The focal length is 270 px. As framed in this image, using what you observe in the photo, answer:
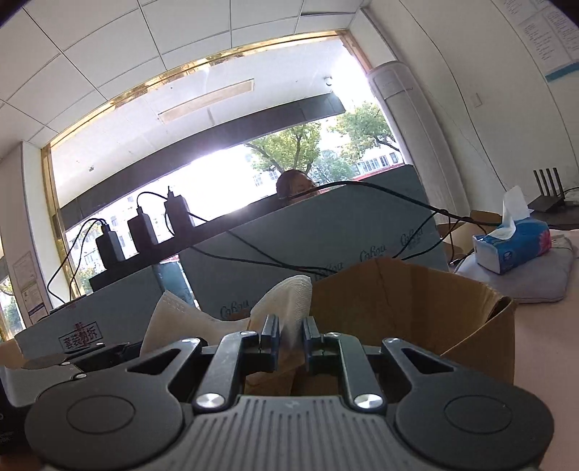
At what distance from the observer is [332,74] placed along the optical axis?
2.919 meters

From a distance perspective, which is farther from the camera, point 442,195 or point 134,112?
point 134,112

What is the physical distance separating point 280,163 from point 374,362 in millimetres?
3663

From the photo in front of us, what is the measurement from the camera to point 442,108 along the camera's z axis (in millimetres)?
1531

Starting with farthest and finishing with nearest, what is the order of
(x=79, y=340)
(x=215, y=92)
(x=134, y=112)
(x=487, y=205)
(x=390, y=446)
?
(x=215, y=92) > (x=134, y=112) > (x=487, y=205) > (x=79, y=340) > (x=390, y=446)

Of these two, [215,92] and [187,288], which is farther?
[215,92]

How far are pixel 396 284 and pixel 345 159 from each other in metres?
3.405

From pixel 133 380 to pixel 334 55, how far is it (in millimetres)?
3382

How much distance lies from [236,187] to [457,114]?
2.800 meters

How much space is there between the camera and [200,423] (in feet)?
0.155

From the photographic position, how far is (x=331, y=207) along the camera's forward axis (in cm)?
43.3

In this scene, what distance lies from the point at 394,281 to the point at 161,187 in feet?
11.917

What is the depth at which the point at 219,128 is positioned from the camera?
338.2 cm

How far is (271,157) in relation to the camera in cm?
349.7

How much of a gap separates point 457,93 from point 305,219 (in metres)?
1.798

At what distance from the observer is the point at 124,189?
3.247 m

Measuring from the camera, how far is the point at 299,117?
11.368 feet

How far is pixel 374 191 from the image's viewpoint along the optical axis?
43.5cm

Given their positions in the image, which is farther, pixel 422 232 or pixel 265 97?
pixel 265 97

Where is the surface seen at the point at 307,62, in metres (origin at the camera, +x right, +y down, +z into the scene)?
(0.200, -2.216, 2.496)

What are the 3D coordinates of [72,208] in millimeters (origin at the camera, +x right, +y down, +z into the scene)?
(-3265, -736, 3042)

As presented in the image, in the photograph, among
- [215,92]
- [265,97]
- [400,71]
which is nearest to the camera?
[400,71]

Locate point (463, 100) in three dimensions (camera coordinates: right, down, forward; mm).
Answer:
(1175, -1061, 1332)
